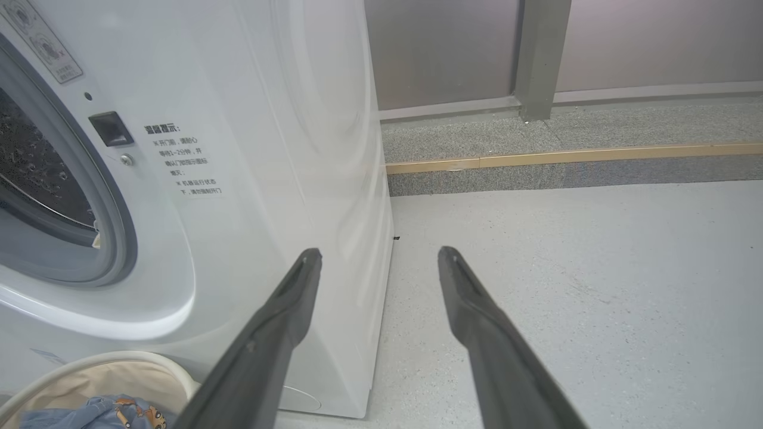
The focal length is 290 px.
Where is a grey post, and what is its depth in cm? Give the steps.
Location: (531, 72)
Opposite edges: (519, 57), (560, 61)
Apparent size = sqrt((560 - 519)^2 + (61 - 57)^2) = 41 px
Real size ≈ 12.5 cm
Distance from the camera = focal length * real size / apparent size = 290 * 12.5 / 41 = 88.4 cm
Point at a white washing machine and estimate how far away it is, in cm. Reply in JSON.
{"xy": [192, 157], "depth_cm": 17.7}
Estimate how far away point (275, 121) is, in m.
0.209
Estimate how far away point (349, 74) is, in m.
0.389
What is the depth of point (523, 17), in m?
0.902
